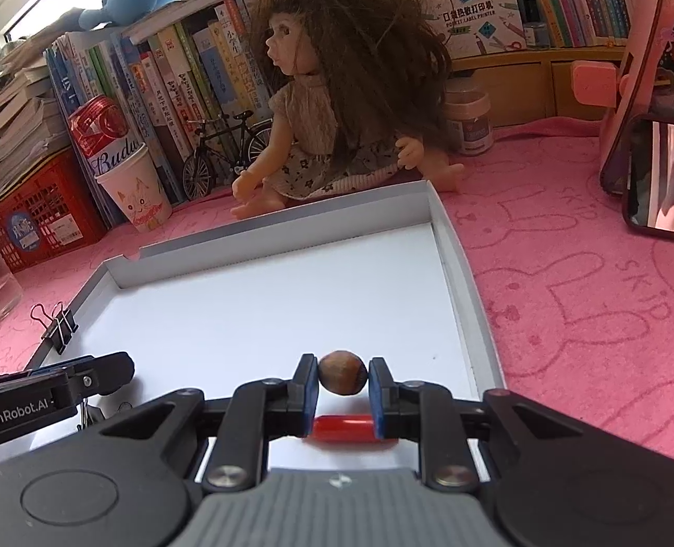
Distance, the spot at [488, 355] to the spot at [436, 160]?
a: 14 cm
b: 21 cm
b: 21 cm
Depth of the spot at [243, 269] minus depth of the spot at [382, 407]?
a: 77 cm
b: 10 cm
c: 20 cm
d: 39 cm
c: 20 cm
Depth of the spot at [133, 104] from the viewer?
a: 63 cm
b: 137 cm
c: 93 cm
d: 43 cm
d: 43 cm
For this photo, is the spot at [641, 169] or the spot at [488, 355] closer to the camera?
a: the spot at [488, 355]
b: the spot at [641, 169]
a: the spot at [488, 355]
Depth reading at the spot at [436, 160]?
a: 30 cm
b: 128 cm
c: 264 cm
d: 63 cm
a: 30 cm
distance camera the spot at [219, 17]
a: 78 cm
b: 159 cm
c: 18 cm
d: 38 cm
d: 38 cm
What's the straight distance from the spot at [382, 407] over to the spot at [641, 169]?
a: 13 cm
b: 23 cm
b: 23 cm
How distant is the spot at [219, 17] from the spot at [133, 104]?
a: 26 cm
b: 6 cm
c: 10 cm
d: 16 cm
d: 16 cm
